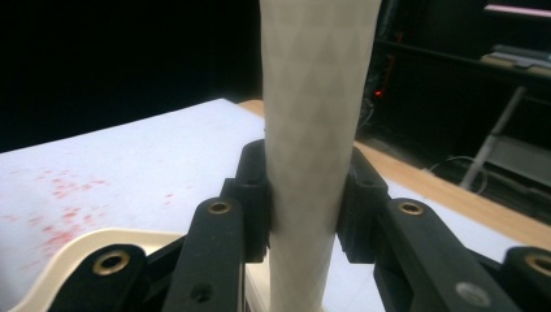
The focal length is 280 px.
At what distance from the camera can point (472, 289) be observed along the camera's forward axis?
0.155 ft

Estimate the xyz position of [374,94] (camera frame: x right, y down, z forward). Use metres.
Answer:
(0.664, -0.408, 1.874)

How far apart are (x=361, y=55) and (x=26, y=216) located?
328 mm

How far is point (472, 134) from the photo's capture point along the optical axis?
1.438 meters

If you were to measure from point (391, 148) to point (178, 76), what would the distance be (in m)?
1.403

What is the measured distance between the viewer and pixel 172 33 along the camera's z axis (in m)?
1.018

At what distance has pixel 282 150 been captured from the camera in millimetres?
72

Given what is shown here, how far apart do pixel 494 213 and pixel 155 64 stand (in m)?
1.044

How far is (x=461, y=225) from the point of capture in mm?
313

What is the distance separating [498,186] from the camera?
5.439 ft

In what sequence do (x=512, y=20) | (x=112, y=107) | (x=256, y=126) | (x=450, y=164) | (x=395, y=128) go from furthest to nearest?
(x=395, y=128) → (x=450, y=164) → (x=512, y=20) → (x=112, y=107) → (x=256, y=126)

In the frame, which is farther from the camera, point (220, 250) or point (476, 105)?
point (476, 105)

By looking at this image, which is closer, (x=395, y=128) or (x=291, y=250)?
(x=291, y=250)

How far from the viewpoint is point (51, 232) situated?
9.75 inches

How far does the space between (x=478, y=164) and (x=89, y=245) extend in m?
1.606

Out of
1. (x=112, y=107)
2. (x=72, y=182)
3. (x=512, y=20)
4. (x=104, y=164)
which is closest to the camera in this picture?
(x=72, y=182)

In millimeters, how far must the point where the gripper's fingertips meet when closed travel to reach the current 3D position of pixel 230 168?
258

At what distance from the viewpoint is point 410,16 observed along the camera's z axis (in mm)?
1643

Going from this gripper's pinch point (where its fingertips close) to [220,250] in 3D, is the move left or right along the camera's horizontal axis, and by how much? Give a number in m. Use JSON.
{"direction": "left", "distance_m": 0.020}

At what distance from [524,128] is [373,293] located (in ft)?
4.845

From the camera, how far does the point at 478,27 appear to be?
1.380 m

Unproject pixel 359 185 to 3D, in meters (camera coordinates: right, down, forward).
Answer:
(0.022, 0.008, 0.075)

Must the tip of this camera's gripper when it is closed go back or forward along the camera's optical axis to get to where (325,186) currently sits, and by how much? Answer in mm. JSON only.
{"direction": "back", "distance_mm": 37}

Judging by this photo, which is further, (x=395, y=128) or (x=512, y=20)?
(x=395, y=128)

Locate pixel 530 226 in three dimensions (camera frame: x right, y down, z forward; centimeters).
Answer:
(31.9, 8.9, 35.0)

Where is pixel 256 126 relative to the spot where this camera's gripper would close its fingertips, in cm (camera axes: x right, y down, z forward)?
(-3.9, -5.5, 35.8)

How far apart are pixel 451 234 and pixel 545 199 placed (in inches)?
84.73
